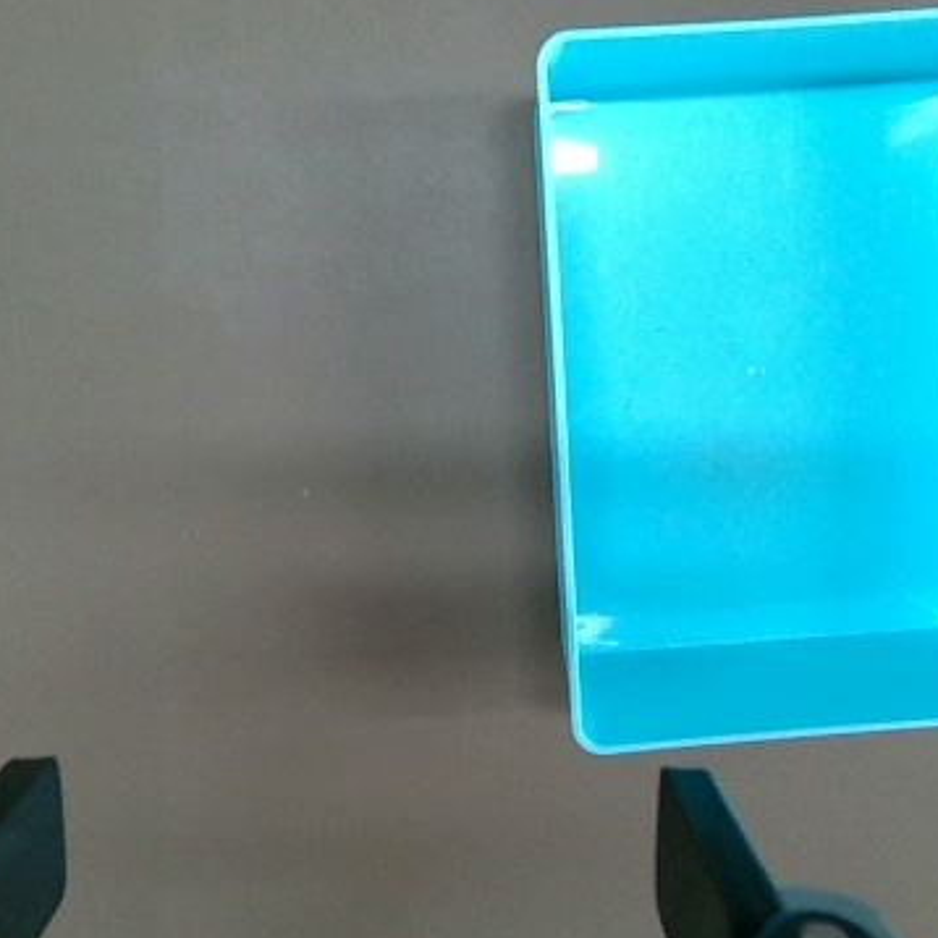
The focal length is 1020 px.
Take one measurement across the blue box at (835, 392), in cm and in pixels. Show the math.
Actual size ≈ 32.5 cm
Edge pixels: (816, 20), (853, 729)
Size in the image = √((853 - 816)² + (729 - 20)²) = 710 px
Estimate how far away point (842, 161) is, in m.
0.531
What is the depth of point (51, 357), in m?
0.538
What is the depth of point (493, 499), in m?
0.552
